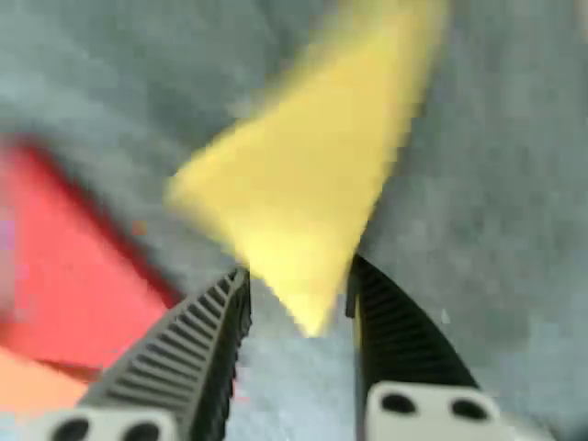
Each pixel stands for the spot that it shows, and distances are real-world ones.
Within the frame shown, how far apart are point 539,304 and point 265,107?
0.126 metres

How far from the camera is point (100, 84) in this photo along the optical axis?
0.293 feet

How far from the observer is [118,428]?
6.8cm

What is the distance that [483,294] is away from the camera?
0.146 metres

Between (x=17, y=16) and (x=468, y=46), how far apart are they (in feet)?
0.313

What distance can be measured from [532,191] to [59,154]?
129 mm

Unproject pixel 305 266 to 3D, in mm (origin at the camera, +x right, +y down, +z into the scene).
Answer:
(4, 13, 119)

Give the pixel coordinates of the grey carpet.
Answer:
(496, 138)

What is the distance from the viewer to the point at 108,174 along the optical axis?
102mm

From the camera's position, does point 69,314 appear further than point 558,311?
No

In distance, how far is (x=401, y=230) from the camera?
0.410ft

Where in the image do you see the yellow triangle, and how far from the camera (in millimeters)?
[312, 184], 107 millimeters

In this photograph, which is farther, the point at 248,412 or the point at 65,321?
the point at 248,412

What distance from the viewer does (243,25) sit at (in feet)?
0.283

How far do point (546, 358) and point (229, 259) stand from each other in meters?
0.139

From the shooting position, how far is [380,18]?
8.9 cm

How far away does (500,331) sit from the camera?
15.7 cm

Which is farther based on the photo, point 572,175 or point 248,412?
point 248,412

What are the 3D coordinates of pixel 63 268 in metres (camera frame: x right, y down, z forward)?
(-0.060, 0.012, 0.109)
